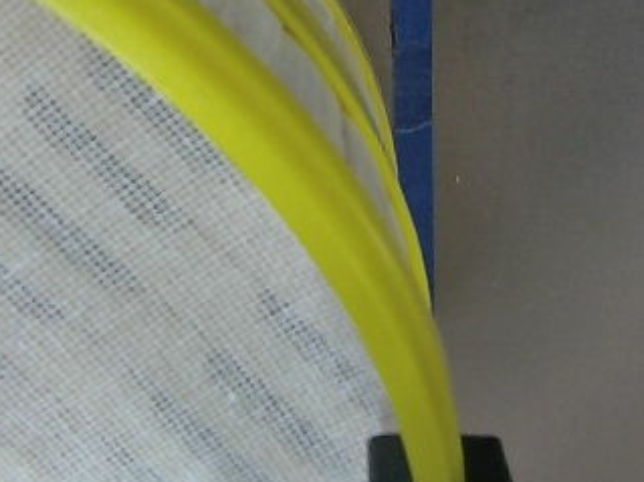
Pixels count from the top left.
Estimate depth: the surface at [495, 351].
Roughly 27 centimeters
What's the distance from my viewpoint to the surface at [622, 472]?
Roughly 29 centimeters
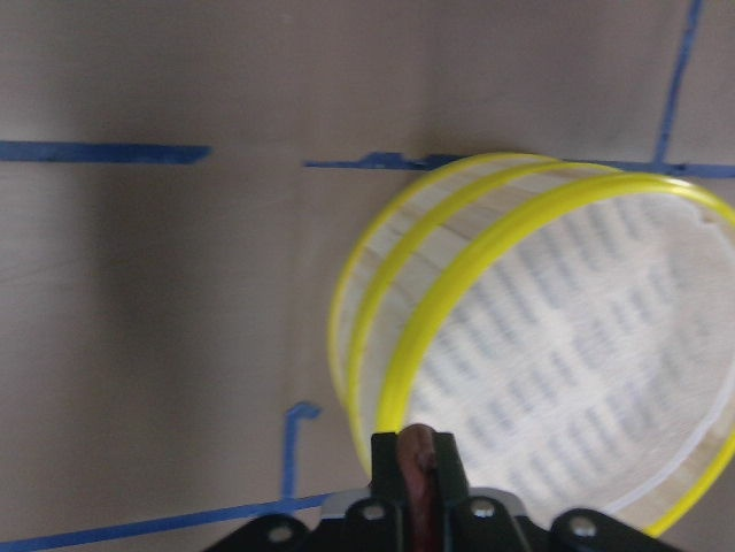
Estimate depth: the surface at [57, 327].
Roughly 29 centimeters
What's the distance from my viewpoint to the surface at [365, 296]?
Roughly 27 centimeters
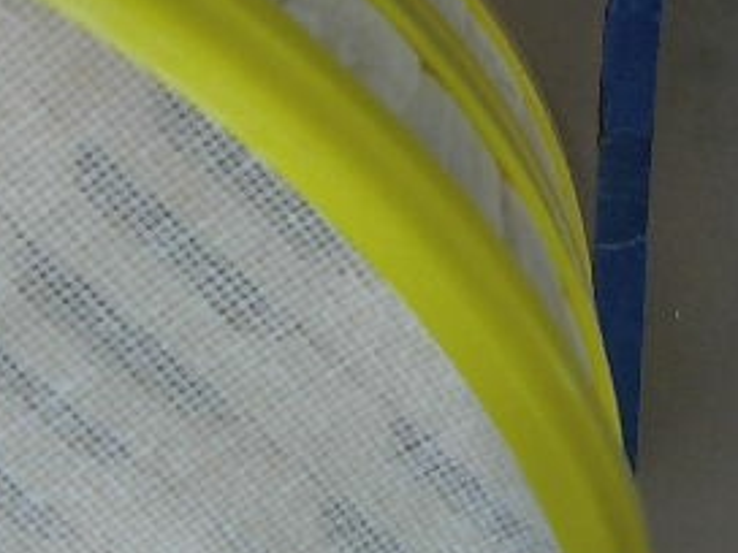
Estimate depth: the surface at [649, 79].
Roughly 23 centimeters
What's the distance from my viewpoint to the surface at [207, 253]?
Roughly 15 centimeters
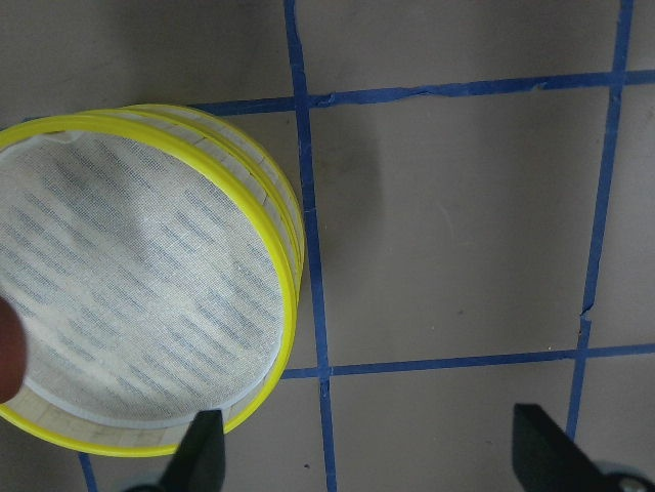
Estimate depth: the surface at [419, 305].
Roughly 41 centimeters
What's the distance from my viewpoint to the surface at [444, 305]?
Roughly 42 centimeters
